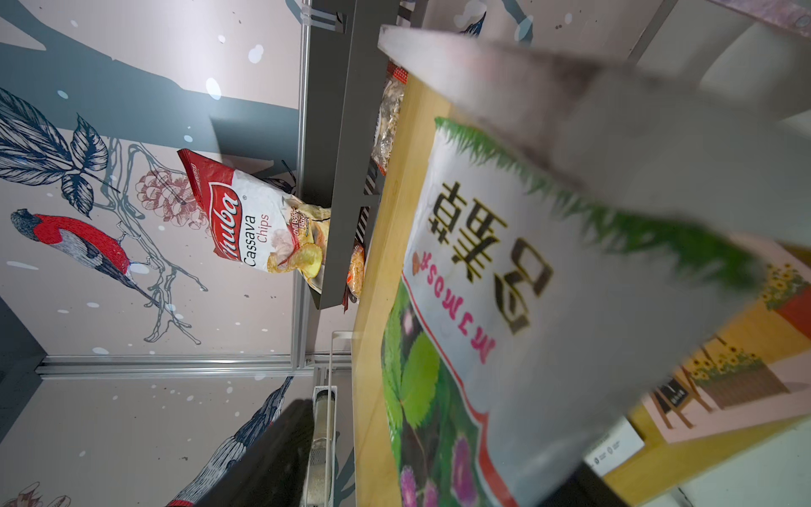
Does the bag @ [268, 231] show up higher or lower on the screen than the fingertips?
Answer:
In the photo, the bag @ [268, 231] appears higher than the fingertips.
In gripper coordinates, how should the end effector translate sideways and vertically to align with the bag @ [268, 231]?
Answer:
Go 20.1 cm to the left and 7.0 cm down.
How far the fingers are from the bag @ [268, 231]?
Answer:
37.7 cm in a straight line.
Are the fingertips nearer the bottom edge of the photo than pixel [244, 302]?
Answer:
Yes.
